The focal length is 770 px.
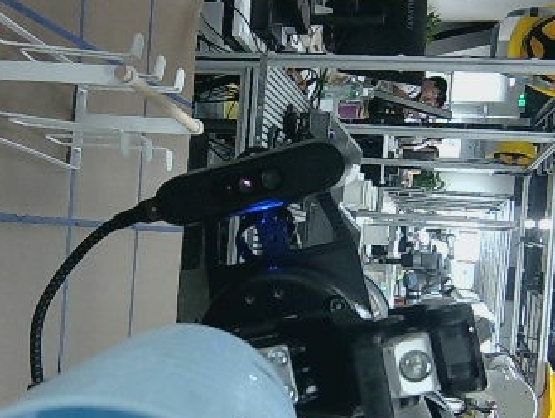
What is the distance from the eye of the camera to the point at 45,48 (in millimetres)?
837

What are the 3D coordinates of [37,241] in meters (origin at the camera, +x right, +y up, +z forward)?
(-0.296, -0.040, 0.935)

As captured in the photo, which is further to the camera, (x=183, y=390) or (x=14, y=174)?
(x=14, y=174)

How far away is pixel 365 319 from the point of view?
0.284 m

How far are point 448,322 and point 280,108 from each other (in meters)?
2.083

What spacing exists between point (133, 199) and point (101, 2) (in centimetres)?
30.8

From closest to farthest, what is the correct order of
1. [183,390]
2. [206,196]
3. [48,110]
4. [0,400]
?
[183,390] < [206,196] < [0,400] < [48,110]

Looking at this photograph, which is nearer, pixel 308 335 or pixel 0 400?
pixel 308 335

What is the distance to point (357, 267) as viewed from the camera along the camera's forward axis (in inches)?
12.59

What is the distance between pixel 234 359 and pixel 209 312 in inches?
4.44

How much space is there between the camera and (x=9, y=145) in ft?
2.809

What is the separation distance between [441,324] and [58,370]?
0.838 metres

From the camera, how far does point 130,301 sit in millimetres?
1240

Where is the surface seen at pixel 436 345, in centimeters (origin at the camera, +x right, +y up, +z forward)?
(5.6, -4.8, 26.9)

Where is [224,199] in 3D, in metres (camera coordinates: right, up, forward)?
(-0.023, 0.004, 0.332)

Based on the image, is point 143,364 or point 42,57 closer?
point 143,364

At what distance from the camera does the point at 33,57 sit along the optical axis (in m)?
0.894

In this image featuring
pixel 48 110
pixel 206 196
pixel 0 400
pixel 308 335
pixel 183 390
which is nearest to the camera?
pixel 183 390

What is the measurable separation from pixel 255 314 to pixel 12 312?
67.1 cm

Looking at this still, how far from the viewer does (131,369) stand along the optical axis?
0.161 metres

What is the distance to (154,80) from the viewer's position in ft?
2.897

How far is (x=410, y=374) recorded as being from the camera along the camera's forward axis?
27.0cm

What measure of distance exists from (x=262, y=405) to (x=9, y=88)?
772 millimetres
